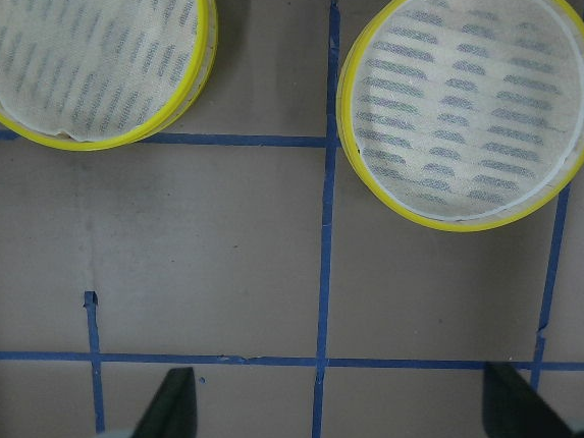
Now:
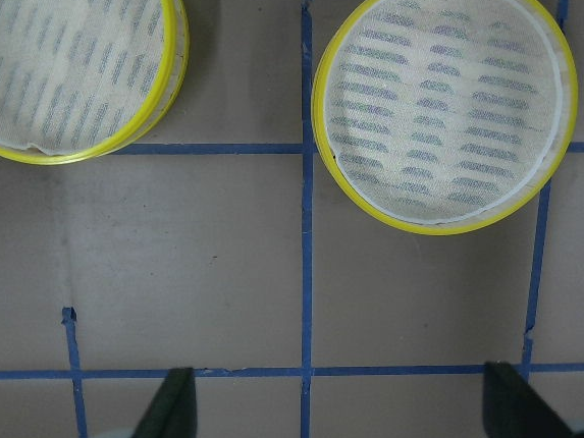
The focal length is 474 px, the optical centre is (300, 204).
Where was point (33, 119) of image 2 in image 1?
[64, 105]
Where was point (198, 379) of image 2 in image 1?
[214, 367]
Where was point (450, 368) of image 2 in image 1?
[463, 363]
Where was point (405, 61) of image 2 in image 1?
[431, 59]
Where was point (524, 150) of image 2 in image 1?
[546, 150]
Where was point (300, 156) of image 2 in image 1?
[323, 150]
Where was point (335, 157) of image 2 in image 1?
[360, 151]
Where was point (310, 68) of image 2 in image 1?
[336, 63]
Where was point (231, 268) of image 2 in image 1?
[251, 258]
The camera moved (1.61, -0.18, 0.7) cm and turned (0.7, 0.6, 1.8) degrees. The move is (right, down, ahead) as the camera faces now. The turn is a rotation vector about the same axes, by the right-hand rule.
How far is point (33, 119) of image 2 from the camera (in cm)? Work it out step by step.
Same point in image 1: (64, 105)
Lens distortion: small
With the camera's turn undone = (64, 105) rotated by (-0.7, -0.6, -1.8) degrees = (55, 118)
Shift in x = 55 - 33 = 22 px
Pixels from centre = 55 - 300 = -245 px
Depth = (focal length · move right - pixels from centre · move ahead) / shift = (474 · 1.61 - (-245) · 0.7) / 22 = (763.14 - (-171.5)) / 22 = 934.64 / 22 = 42.5 cm
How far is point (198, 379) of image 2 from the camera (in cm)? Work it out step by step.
Same point in image 1: (214, 367)
Lens distortion: small
With the camera's turn undone = (214, 367) rotated by (-0.7, -0.6, -1.8) degrees = (214, 377)
Shift in x = 214 - 198 = 16 px
Pixels from centre = 214 - 300 = -86 px
Depth = (focal length · move right - pixels from centre · move ahead) / shift = (474 · 1.61 - (-86) · 0.7) / 16 = (763.14 - (-60.2)) / 16 = 823.34 / 16 = 51.5 cm
